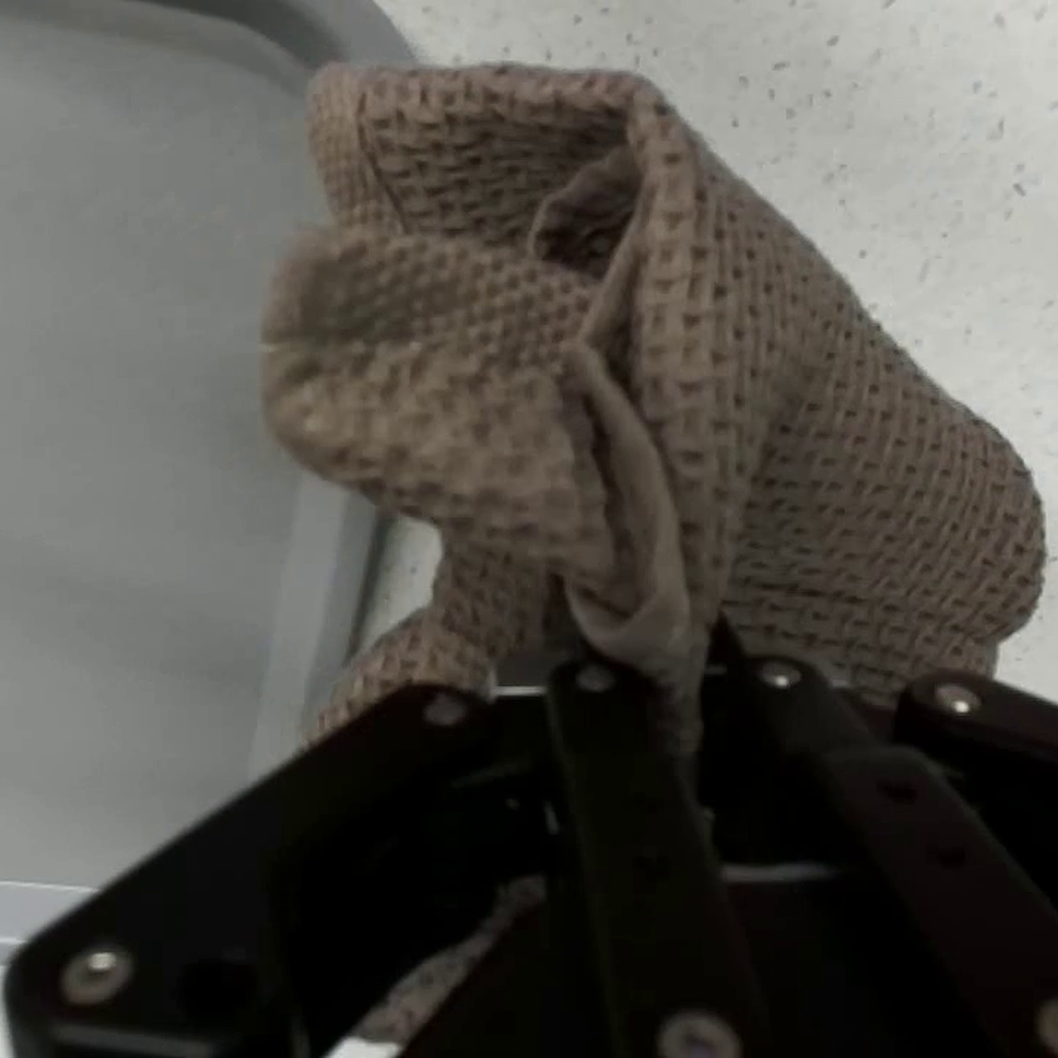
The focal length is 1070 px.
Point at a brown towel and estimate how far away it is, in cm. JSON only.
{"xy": [581, 362], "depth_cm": 13.4}
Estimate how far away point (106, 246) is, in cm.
25.7
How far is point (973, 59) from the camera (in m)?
0.26
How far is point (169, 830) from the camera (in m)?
0.34
